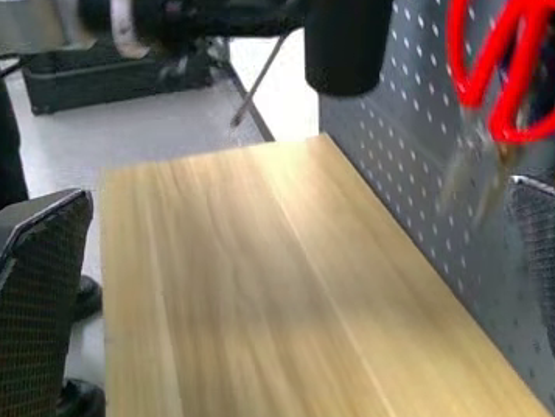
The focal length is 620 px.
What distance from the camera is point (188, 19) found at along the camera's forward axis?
1.164 feet

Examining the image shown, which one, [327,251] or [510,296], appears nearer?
[510,296]

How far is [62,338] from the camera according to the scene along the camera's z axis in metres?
0.088

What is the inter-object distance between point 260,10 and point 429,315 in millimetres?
277

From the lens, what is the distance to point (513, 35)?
11.68 inches

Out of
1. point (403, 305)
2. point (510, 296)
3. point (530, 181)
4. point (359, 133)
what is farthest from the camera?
point (359, 133)

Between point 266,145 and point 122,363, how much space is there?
35.7 cm

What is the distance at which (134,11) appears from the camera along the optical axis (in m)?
0.348

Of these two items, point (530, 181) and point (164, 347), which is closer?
point (530, 181)

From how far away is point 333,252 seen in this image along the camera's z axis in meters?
0.577

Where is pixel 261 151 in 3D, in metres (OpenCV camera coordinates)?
(-0.020, -0.070, 0.751)

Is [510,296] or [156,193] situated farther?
[156,193]

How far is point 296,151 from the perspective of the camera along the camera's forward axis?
0.744m

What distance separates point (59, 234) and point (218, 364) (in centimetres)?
40.5

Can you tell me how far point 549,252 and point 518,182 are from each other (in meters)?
0.015

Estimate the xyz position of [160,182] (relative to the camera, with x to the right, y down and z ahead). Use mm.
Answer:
(-136, -30, 709)

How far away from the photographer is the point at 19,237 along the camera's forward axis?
2.99 inches

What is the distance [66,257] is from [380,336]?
0.423m

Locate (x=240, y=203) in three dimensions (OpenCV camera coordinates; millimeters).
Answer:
(-41, -6, 660)

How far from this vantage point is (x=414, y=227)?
57.2cm

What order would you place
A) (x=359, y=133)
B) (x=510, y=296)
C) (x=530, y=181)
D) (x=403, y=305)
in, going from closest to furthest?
(x=530, y=181), (x=510, y=296), (x=403, y=305), (x=359, y=133)

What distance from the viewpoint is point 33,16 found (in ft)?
1.145

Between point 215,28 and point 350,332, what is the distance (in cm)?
26.0
